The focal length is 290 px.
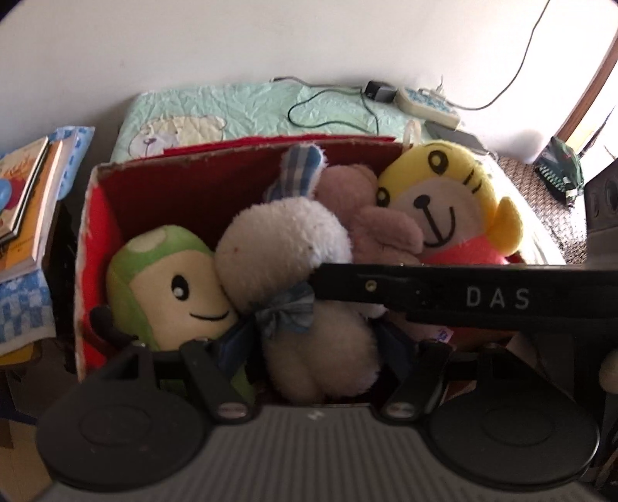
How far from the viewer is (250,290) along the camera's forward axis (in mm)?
138

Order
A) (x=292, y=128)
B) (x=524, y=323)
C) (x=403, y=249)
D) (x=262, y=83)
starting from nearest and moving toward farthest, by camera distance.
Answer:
(x=524, y=323) < (x=403, y=249) < (x=292, y=128) < (x=262, y=83)

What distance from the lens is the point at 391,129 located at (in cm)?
51.0

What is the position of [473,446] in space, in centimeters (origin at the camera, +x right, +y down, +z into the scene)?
(3.2, 3.9, 4.5)

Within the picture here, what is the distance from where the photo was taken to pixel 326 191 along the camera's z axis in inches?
7.65

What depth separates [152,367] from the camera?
7.8 cm

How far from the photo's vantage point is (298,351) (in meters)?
0.143

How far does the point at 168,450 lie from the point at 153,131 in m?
0.452

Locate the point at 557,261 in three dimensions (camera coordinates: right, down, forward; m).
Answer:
(0.482, 0.004, 0.437)

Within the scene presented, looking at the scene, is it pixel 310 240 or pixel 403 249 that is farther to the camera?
pixel 403 249

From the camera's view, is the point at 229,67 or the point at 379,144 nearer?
the point at 379,144

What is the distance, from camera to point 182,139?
0.360m

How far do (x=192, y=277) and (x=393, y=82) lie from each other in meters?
0.692

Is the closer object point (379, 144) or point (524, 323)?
point (524, 323)

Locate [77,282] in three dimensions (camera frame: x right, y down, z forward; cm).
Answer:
(-11.3, 1.1, 9.9)

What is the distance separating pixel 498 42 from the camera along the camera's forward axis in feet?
1.727

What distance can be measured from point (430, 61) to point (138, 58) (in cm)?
66.7

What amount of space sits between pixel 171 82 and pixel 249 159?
43.8 cm

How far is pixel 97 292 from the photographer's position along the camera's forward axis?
0.117 meters

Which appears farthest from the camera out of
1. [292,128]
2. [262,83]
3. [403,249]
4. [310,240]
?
[262,83]

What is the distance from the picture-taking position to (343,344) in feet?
0.448

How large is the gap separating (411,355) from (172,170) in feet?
0.576

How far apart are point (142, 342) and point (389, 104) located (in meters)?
0.659
